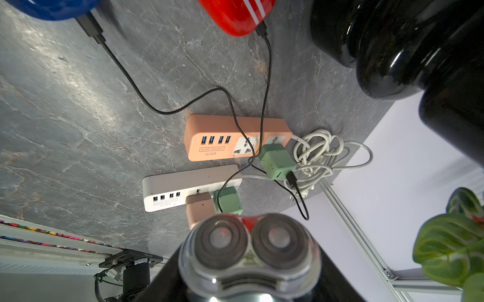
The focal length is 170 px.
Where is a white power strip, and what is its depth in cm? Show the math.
Pixel: (167, 189)
Endpoints: (143, 195), (225, 181)
Apparent size = sqrt((225 - 143)**2 + (195 - 181)**2) = 83 px
True size ~ 12.2 cm
Depth = focal length * true size / apparent size = 170 * 12.2 / 83 = 25.0 cm
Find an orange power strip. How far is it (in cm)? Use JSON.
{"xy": [214, 140], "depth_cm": 20.8}
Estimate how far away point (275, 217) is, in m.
0.070
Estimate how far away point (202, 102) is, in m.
0.199
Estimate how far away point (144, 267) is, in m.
0.462
